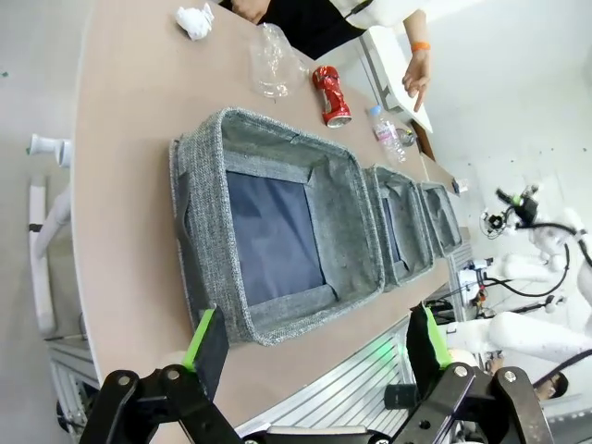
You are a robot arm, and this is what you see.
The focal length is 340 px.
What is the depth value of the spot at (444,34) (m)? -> 2.82 m or so.
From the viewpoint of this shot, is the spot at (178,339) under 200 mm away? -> No.
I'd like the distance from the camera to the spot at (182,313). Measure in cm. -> 31 cm.
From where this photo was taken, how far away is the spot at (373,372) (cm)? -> Looks like 84 cm.
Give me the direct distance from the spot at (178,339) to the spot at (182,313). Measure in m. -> Straight line: 0.03 m.
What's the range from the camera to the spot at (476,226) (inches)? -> The spot at (476,226) sits about 126 in away.
